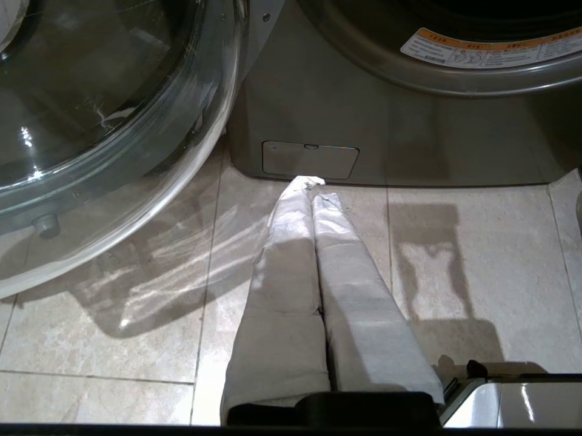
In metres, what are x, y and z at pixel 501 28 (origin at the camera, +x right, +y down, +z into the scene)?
(0.247, -0.224, 0.471)

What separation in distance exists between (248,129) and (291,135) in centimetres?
6.8

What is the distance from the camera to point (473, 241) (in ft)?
2.475

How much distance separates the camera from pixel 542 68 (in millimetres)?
513

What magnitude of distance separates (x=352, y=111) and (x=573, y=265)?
0.530 m

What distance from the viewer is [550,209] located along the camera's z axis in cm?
78.9

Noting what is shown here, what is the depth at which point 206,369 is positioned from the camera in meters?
0.636

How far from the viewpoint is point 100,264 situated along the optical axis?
69.4 cm

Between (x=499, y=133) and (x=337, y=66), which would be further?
(x=499, y=133)

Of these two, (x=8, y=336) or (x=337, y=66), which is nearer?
(x=337, y=66)

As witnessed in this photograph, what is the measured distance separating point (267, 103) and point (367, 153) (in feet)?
0.664

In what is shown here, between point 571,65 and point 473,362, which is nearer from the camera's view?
point 571,65

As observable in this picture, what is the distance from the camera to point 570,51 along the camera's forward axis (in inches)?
19.74

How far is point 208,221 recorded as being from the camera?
739mm

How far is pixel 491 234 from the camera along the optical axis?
0.761 m

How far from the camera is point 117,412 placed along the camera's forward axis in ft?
1.973

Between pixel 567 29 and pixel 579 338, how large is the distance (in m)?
0.512

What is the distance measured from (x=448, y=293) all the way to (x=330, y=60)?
0.465m

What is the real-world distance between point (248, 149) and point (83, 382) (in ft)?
1.544

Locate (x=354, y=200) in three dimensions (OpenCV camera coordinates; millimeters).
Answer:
(123, -34, 775)

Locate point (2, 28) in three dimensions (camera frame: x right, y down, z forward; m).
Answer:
(-0.293, -0.193, 0.383)
